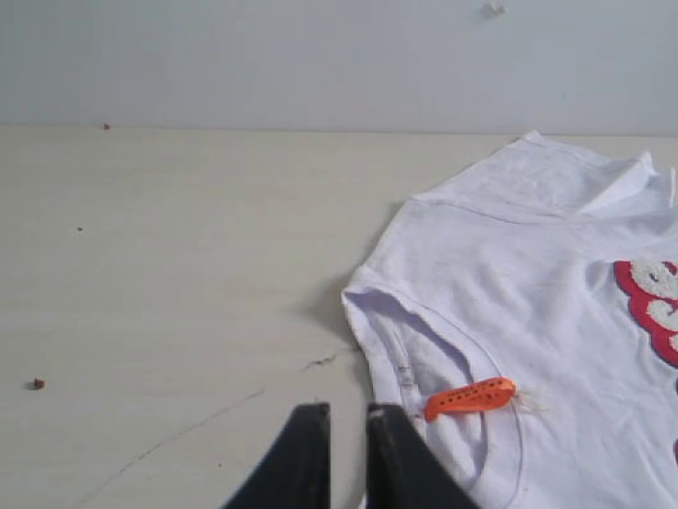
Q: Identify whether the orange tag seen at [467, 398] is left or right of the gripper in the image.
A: right
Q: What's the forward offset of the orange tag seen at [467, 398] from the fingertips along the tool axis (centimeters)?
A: 20.0 centimeters
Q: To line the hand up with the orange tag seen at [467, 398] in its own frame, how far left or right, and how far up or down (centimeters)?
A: 6.4 centimeters right, 10.9 centimeters down
